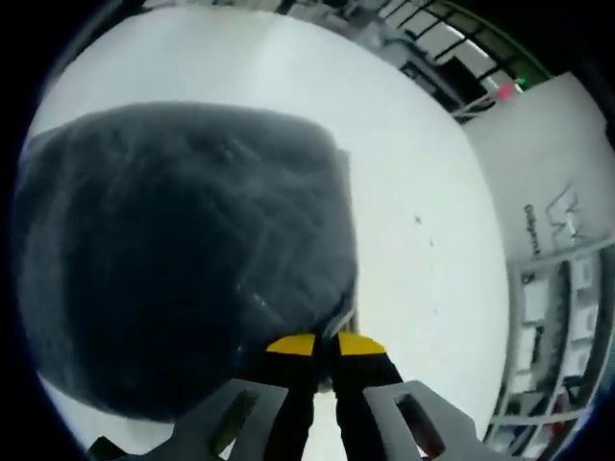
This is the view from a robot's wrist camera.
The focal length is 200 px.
camera to the towel at (183, 250) distance pls
Report lengths in mm. A rough figure will do.
93 millimetres.
Is the table at (413, 192) nearer to the point the photo was taken from than point (262, 191)?
Nope.
How far into the scene is point (230, 173), counting from the camera (mm)? A rough figure will do.
116 millimetres.
Is it more than 170 millimetres from the camera to point (430, 174)?
Yep.
